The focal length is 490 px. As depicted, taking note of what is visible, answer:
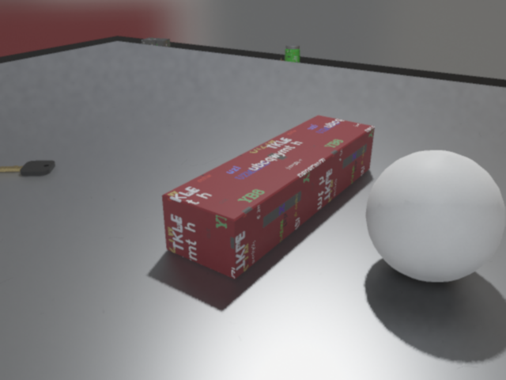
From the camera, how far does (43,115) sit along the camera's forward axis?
1.673ft

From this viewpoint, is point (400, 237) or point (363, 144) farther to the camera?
point (363, 144)

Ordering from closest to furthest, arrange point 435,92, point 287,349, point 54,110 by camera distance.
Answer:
1. point 287,349
2. point 54,110
3. point 435,92

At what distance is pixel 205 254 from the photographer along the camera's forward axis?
261 millimetres

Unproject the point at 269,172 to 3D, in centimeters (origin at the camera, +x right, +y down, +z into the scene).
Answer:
(1.0, -1.1, 29.2)

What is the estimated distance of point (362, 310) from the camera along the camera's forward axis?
23.4cm

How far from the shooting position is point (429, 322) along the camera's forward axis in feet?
0.745

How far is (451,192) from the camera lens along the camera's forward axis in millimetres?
219

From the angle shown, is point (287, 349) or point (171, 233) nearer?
point (287, 349)

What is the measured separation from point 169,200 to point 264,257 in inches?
2.43

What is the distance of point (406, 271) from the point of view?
9.39 inches

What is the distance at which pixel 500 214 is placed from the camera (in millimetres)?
226

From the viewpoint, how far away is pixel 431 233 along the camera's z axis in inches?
8.65

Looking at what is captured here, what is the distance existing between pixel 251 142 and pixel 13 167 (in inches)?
7.74

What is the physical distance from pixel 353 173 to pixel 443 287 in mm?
128

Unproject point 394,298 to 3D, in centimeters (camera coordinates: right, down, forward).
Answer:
(7.1, 5.4, 24.2)

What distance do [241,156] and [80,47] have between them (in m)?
5.549
